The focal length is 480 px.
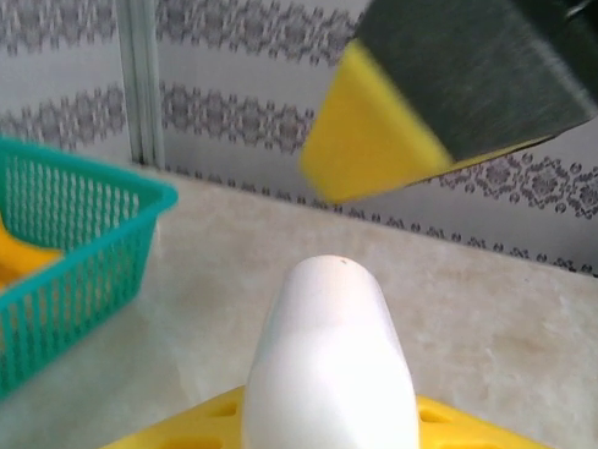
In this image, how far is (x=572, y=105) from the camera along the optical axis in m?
0.098

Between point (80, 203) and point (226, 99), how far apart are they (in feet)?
1.033

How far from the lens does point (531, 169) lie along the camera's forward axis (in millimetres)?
600

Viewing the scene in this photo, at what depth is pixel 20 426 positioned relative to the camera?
33.1 cm

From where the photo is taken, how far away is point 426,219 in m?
0.682

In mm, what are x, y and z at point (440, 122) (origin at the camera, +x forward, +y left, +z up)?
(102, -31, 22)

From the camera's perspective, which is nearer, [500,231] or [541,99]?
[541,99]

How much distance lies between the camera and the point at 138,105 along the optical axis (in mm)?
752

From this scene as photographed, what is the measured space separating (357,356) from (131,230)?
0.343m

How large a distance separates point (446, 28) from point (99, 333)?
395mm

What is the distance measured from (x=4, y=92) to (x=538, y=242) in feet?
2.245

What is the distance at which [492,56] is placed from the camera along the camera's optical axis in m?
0.099

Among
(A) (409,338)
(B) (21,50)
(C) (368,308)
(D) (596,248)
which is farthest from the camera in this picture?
(D) (596,248)

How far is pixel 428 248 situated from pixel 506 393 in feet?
0.736

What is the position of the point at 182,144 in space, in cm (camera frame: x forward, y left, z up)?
(78.2, 18.4, 12.6)

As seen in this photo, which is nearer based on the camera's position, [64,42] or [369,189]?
[369,189]

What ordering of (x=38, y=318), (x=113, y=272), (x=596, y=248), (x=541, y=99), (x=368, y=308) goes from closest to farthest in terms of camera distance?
(x=368, y=308)
(x=541, y=99)
(x=38, y=318)
(x=113, y=272)
(x=596, y=248)

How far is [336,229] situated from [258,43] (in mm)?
279

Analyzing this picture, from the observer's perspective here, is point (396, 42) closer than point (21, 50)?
Yes

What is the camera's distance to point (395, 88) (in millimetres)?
103

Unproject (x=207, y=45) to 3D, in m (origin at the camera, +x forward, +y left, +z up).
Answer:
(0.694, 0.128, 0.251)

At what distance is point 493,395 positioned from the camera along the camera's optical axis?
37.8cm

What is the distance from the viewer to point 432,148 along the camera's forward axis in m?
0.103
